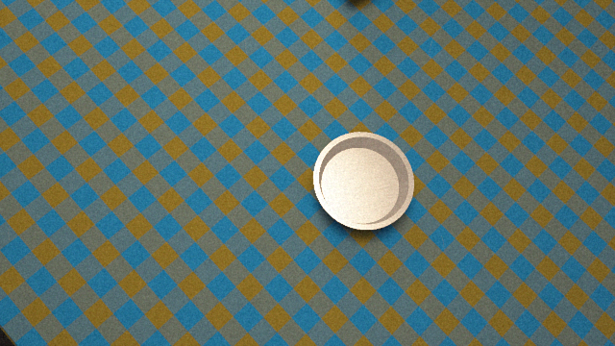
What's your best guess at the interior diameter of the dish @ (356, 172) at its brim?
7 cm.
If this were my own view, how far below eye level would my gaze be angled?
72 degrees.
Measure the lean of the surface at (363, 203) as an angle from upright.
90 degrees.
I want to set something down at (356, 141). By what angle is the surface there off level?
74 degrees.
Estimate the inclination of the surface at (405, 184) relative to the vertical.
17 degrees.
